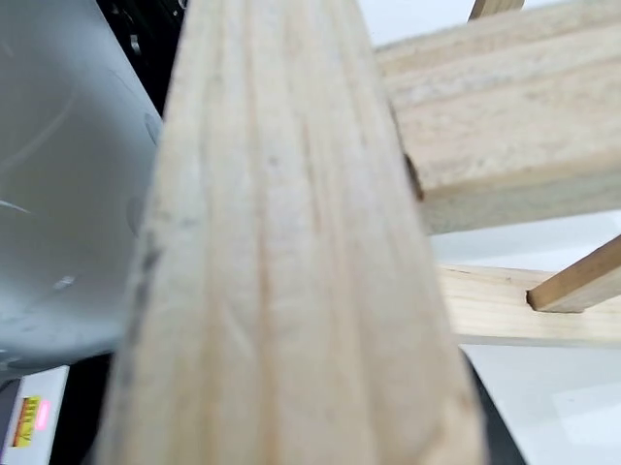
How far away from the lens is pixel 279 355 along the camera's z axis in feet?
0.118

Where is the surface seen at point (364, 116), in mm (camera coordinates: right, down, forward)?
(10, -23, 50)

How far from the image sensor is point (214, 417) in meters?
0.035

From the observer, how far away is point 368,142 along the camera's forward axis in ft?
0.155

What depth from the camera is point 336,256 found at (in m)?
0.039

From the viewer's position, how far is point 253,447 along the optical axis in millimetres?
37

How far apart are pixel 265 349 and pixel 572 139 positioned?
0.053 meters

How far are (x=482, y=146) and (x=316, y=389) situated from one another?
43 millimetres

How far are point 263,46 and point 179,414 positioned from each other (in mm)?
63

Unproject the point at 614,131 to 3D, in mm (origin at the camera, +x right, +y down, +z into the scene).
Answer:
(42, -16, 39)

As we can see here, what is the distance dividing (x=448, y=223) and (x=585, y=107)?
0.97 inches

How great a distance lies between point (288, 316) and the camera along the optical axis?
0.121 ft

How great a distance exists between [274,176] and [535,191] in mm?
41

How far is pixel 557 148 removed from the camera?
0.044 metres

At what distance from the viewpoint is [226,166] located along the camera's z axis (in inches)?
1.81

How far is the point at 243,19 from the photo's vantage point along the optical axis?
61 millimetres

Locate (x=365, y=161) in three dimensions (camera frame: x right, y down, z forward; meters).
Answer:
(0.009, -0.014, 0.046)
